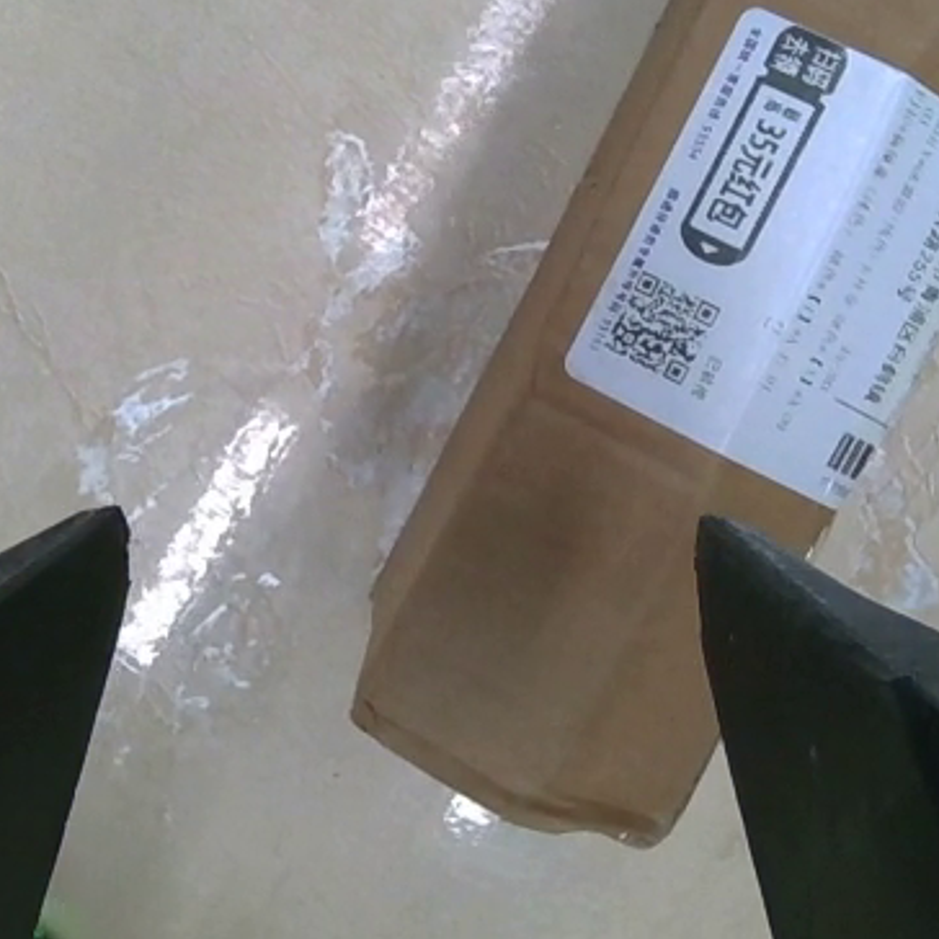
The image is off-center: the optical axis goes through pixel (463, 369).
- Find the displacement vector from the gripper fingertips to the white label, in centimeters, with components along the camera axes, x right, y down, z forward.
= (7.4, -5.4, 3.3)
